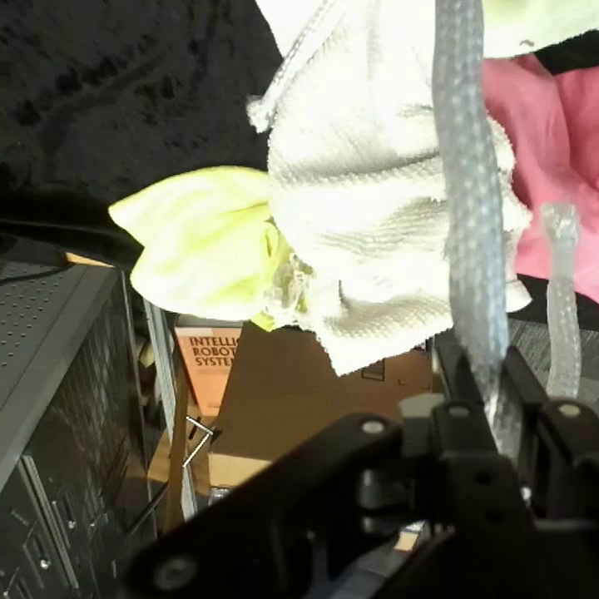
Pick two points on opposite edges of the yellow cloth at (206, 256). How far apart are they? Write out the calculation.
Actual span ≈ 11.4 cm
Endpoints: (182, 174), (225, 319)
Apparent span = √((225 − 182)² + (319 − 174)²) = 151 px
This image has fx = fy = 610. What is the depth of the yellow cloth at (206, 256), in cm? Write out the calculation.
Distance = focal length × actual span ÷ apparent span = 610 × 11.4 ÷ 151 = 46.1 cm
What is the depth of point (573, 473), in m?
0.108
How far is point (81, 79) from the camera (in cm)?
41.9
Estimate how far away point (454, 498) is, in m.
0.093
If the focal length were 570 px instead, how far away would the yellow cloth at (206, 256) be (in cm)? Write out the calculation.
Distance = focal length × actual span ÷ apparent span = 570 × 11.4 ÷ 151 = 43.0 cm
